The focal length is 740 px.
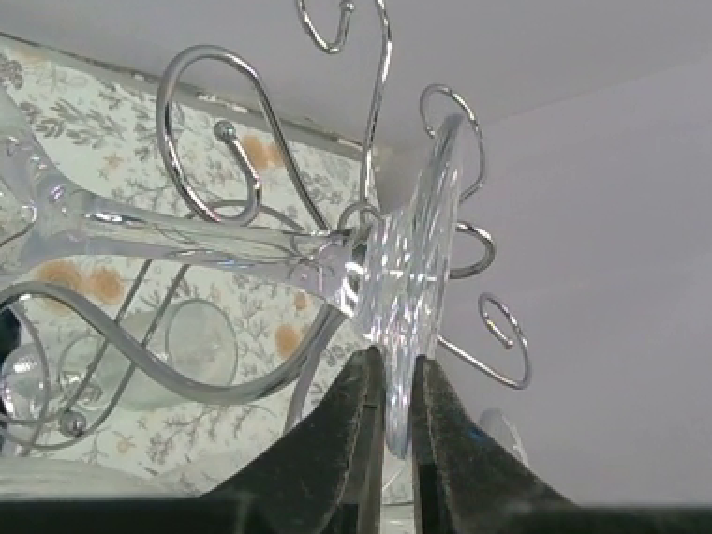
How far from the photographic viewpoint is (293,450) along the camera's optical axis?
0.301 ft

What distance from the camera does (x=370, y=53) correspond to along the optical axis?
73.6 cm

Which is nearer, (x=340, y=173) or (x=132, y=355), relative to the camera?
(x=132, y=355)

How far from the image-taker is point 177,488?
59.4 centimetres

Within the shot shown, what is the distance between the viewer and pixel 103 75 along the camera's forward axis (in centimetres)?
63.3

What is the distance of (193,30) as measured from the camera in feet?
2.105

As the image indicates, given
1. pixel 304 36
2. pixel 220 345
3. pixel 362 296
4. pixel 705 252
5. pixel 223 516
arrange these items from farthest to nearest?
1. pixel 705 252
2. pixel 304 36
3. pixel 220 345
4. pixel 362 296
5. pixel 223 516

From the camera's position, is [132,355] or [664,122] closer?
[132,355]

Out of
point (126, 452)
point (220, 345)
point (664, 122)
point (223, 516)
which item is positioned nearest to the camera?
point (223, 516)

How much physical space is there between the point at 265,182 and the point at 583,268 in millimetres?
400

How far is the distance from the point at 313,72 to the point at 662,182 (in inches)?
16.90

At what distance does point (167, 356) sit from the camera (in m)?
0.473

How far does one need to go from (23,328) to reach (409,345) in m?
0.419

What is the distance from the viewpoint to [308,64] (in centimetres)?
74.0

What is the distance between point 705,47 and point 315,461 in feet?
2.896

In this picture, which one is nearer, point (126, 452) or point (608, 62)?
point (126, 452)

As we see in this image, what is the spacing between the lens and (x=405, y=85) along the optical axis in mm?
830

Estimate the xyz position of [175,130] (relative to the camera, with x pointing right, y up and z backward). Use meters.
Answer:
(-0.166, 0.126, -0.691)

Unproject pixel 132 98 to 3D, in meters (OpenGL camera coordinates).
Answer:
(-0.194, 0.147, -0.654)

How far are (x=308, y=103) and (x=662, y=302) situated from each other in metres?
0.467

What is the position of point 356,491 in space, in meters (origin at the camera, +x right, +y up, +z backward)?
(0.000, -0.025, -0.081)

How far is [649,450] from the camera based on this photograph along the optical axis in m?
0.825

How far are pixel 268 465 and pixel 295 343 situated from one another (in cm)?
68.6
